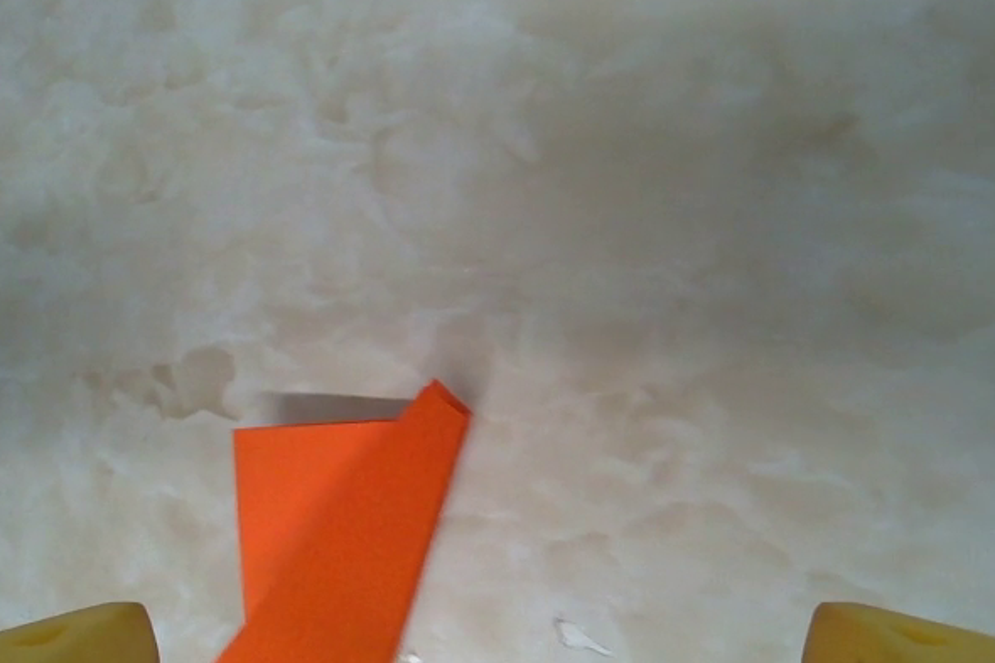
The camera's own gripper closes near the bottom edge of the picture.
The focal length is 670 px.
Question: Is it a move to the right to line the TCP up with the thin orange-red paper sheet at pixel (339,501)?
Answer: nope

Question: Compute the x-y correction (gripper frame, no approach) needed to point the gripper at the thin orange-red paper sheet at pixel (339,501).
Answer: 4.2 centimeters left, then 4.7 centimeters down

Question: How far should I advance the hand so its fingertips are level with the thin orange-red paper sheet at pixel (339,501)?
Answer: 9.8 centimeters

